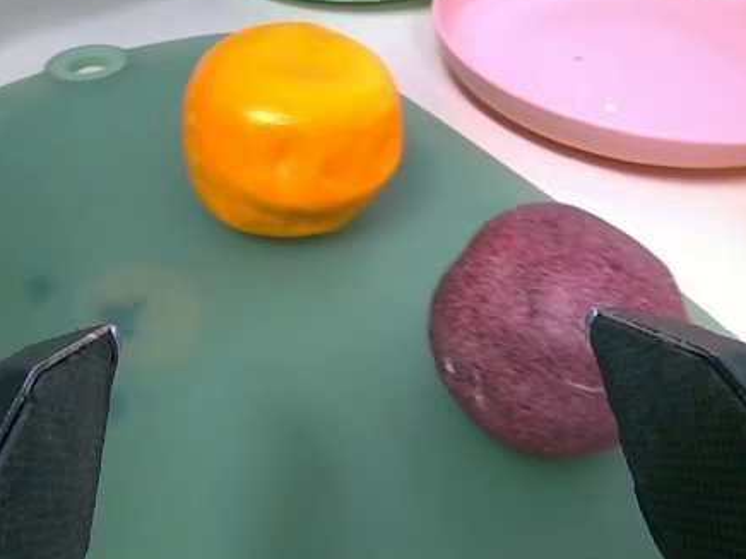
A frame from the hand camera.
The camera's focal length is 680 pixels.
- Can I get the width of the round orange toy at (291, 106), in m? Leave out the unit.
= 0.067
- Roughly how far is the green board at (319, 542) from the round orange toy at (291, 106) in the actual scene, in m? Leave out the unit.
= 0.120
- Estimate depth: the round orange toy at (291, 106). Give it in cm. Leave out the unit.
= 19.7
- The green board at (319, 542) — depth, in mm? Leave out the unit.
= 164
